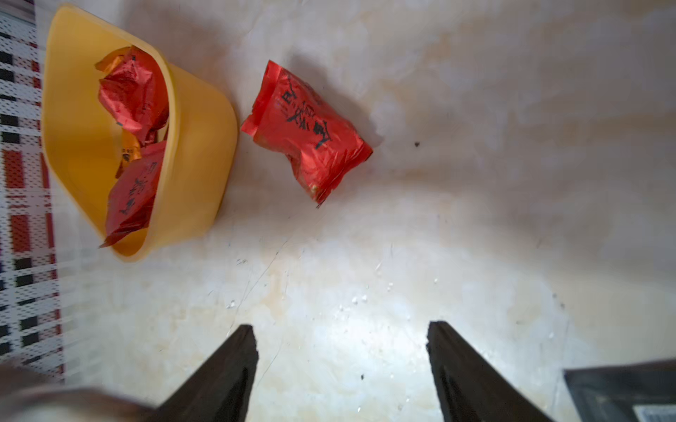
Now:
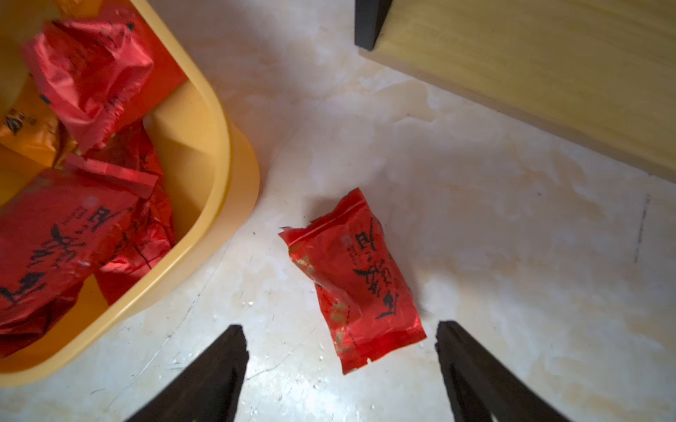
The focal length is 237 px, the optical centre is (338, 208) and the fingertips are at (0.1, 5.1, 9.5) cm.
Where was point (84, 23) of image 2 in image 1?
[116, 71]
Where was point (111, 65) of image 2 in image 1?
[138, 88]
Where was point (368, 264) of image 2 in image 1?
[294, 110]
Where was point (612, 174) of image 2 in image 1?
out of view
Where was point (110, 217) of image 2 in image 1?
[158, 166]
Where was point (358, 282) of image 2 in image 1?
[293, 127]
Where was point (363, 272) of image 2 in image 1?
[292, 117]
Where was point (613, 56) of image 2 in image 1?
out of view
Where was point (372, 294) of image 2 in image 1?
[304, 130]
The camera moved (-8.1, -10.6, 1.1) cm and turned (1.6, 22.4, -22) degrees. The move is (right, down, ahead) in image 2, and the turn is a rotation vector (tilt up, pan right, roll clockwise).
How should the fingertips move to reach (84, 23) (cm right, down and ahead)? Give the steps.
Match in image 1: (116, 71)
Lens distortion: small
Corrected for the turn = (116, 71) rotated by (-1.6, -22.4, 22) degrees = (-21, -137)
Disparity in y = -137 - 23 = -160 px
Pixels from centre = -137 - 208 = -345 px
Depth = (focal length * move down - pixels from centre * move ahead) / disparity = (237 * (-10.6) - (-345) * 1.1) / (-160) = (-2512.2 - (-379.5)) / (-160) = -2132.7 / (-160) = 13.3 cm
Right of the camera: about -14.4 cm
Down from the camera: about -9.7 cm
From the fingertips = (right, down, depth) - fingertips = (-14.4, -9.7, 13.3) - (0.1, 5.1, 9.5) = (-14.5, -14.8, 3.8) cm
Between the fingers? no
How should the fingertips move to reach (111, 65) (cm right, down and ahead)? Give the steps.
Match in image 1: (138, 88)
Lens distortion: small
Corrected for the turn = (138, 88) rotated by (-1.6, -22.4, 22) degrees = (13, -87)
Disparity in y = -87 - 65 = -152 px
Pixels from centre = -87 - 208 = -295 px
Depth = (focal length * move down - pixels from centre * move ahead) / disparity = (237 * (-10.6) - (-295) * 1.1) / (-152) = (-2512.2 - (-324.5)) / (-152) = -2187.7 / (-152) = 14.4 cm
Right of the camera: about -13.9 cm
Down from the camera: about -8.1 cm
From the fingertips = (right, down, depth) - fingertips = (-13.9, -8.1, 14.4) - (0.1, 5.1, 9.5) = (-14.0, -13.2, 4.9) cm
Between the fingers? no
